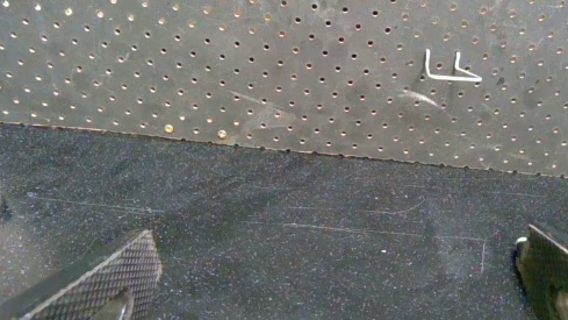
left/right shift for the pegboard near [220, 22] (cm; positive means right): -11
TCP approach distance the pegboard (cm): 25
